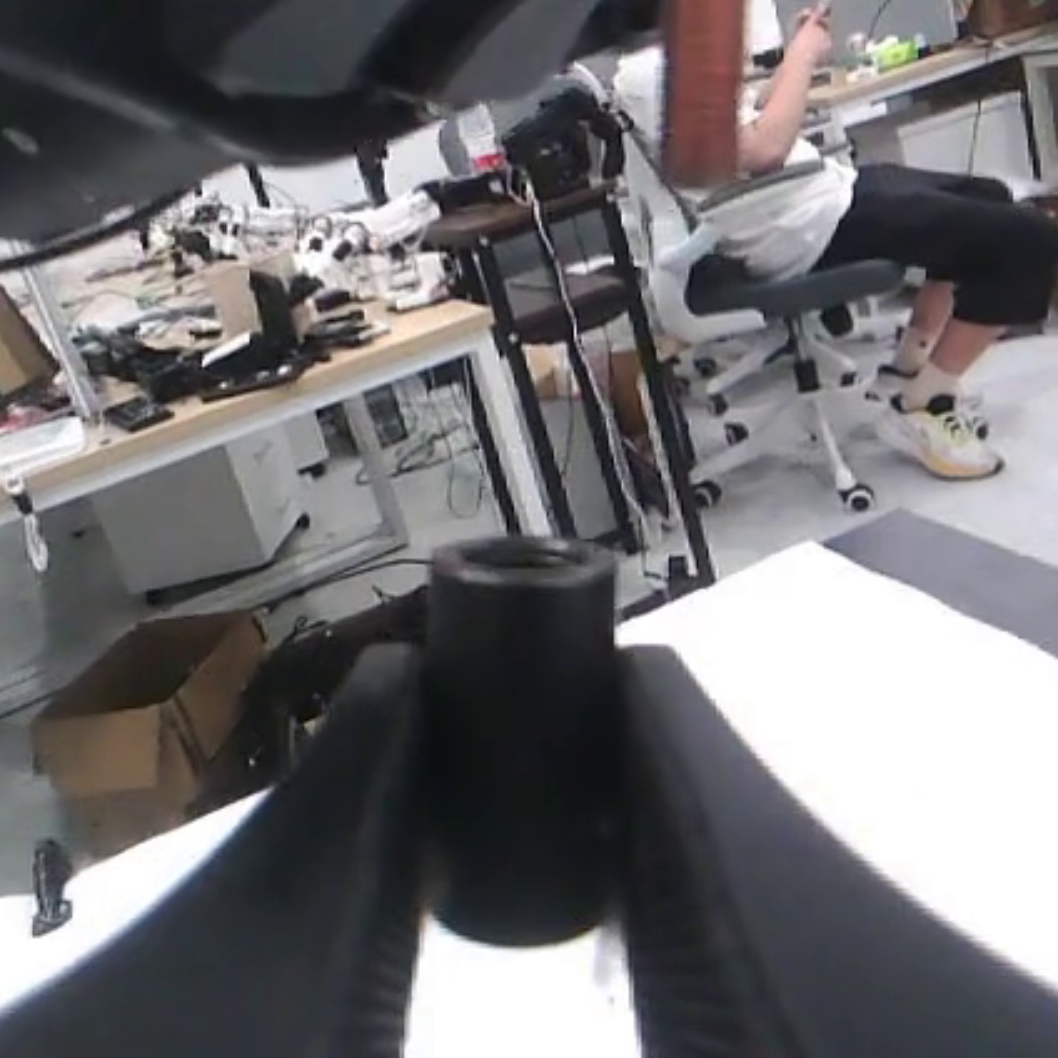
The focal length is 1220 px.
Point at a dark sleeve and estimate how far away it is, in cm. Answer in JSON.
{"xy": [522, 784], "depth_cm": 10.5}
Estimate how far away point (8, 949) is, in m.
0.636
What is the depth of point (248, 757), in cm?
190.7
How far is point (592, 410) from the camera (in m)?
2.481
